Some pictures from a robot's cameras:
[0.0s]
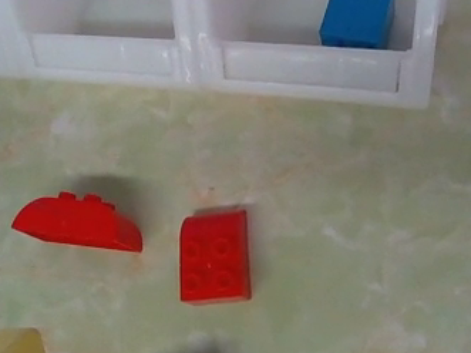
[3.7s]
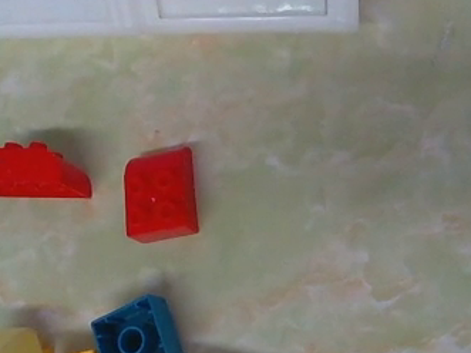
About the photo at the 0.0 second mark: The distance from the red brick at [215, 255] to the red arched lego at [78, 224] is seventy-five millimetres.
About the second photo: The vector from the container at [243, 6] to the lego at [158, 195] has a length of one hundred six millimetres.
